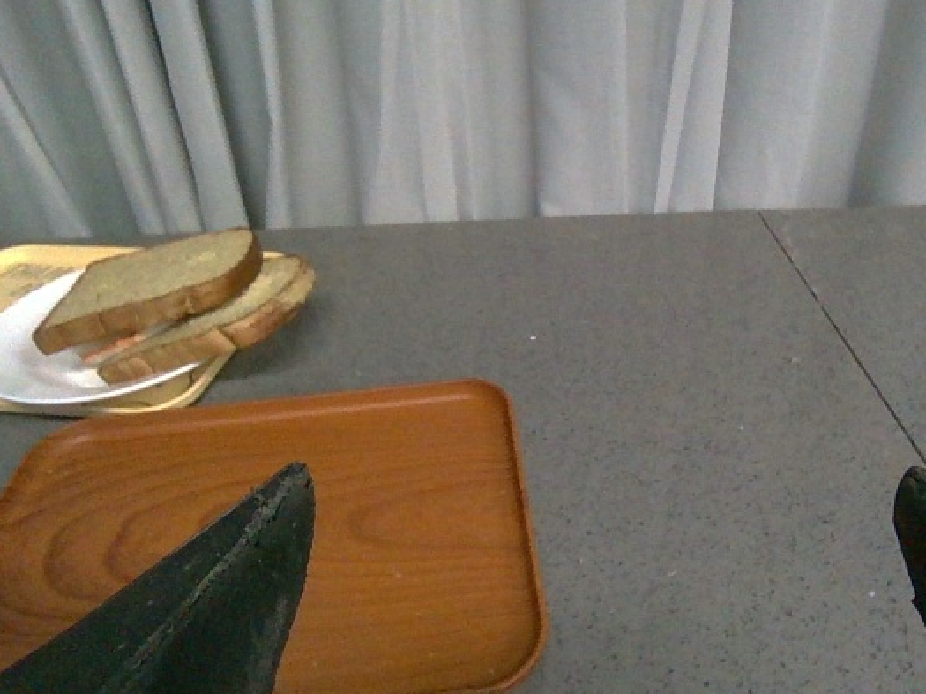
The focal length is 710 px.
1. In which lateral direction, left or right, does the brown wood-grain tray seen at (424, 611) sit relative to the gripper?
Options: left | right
left
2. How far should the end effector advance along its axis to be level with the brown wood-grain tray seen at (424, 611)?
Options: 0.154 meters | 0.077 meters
0.154 meters
